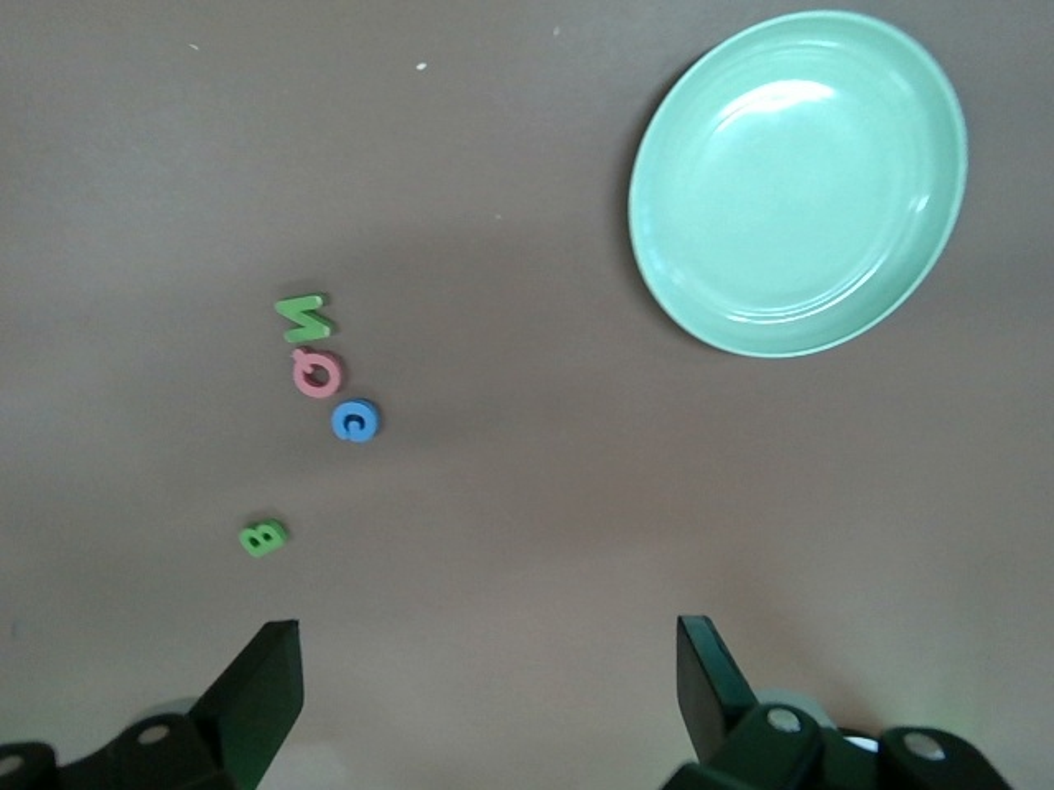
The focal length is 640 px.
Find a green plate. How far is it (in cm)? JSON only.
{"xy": [799, 180], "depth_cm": 39.3}
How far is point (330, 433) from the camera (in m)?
0.463
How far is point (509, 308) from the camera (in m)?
0.428
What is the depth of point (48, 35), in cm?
37.0
